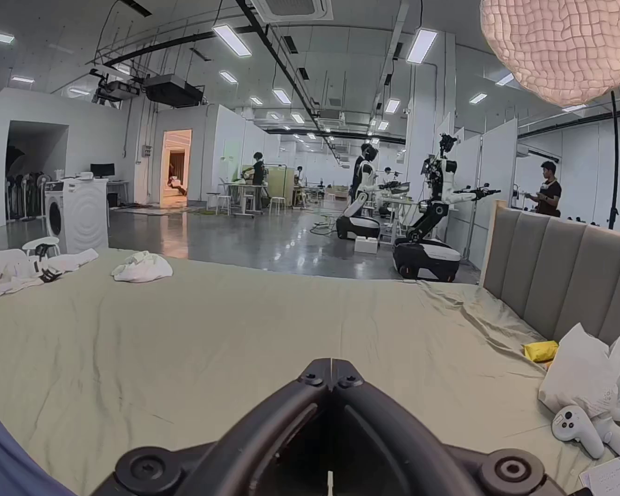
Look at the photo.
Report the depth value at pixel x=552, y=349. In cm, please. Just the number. 43.7
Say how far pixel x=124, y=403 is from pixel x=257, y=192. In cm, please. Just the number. 635.4
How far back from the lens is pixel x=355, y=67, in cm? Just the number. 584.3
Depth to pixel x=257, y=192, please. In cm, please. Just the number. 639.0
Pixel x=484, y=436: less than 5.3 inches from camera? No
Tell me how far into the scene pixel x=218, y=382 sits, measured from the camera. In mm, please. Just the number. 432
